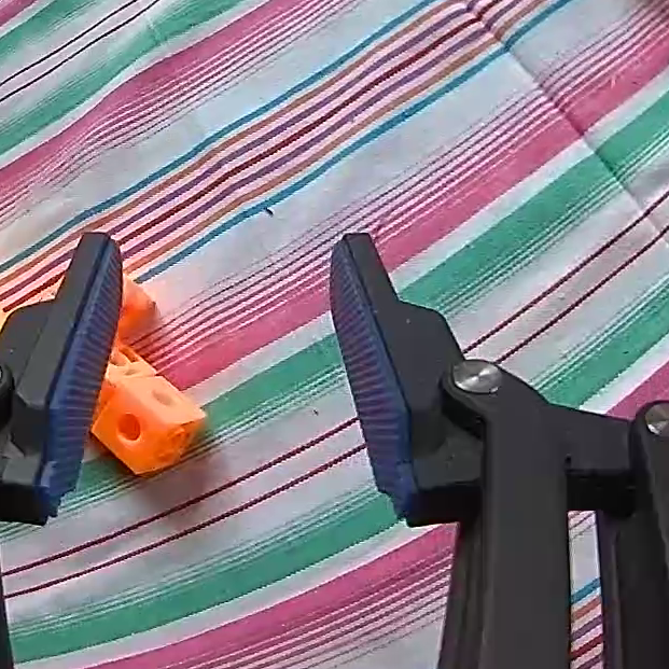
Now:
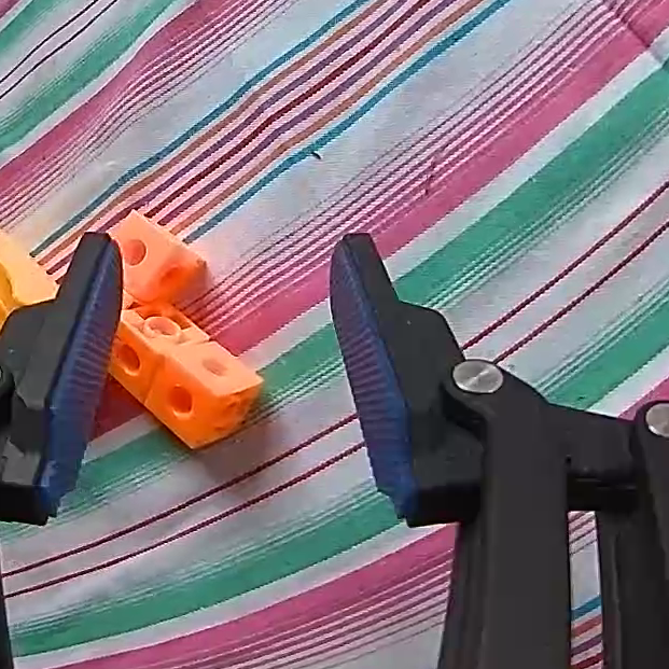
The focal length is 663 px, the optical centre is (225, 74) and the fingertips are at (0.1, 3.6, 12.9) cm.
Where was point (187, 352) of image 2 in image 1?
[137, 382]
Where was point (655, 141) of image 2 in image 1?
[583, 218]
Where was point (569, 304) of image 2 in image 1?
[500, 357]
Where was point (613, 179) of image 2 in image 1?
[543, 249]
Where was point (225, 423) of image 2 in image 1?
[170, 453]
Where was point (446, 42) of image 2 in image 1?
[397, 118]
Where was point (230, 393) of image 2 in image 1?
[177, 424]
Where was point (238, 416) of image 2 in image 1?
[181, 448]
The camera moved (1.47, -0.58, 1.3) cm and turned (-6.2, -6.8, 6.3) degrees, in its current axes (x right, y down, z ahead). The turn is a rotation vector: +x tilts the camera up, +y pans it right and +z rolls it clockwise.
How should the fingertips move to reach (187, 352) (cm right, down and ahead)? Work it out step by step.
Match in image 1: (137, 382)
Lens distortion: large, but it has little effect on this depth
Corrected for the turn = (137, 382) rotated by (6.2, 6.8, -6.3) degrees = (247, 300)
Disparity in x = 247 − 187 = 60 px
Pixels from centre = 247 − 225 = 22 px
Depth = (focal length × move right − pixels from centre × move ahead) / disparity = (663 × 1.47 − 22 × 1.3) / 60 = (974.61 − 28.6) / 60 = 946.01 / 60 = 15.8 cm
Right of the camera ≈ -1.0 cm
Down from the camera ≈ 7.1 cm
From the fingertips = (right, down, depth) − fingertips = (-1.0, 7.1, 15.8) − (0.1, 3.6, 12.9) = (-1.1, 3.5, 2.9) cm
If I closed now, would that point be between the fingertips? no
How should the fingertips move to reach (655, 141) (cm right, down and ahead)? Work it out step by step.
Match in image 1: (583, 218)
Lens distortion: too large to triangulate
Estimated depth ≈ 14.1 cm
Right of the camera ≈ 10.8 cm
Down from the camera ≈ 1.7 cm
From the fingertips = (right, down, depth) − fingertips = (10.8, 1.7, 14.1) − (0.1, 3.6, 12.9) = (10.7, -1.9, 1.2) cm
If I closed now, would that point be between the fingertips? no
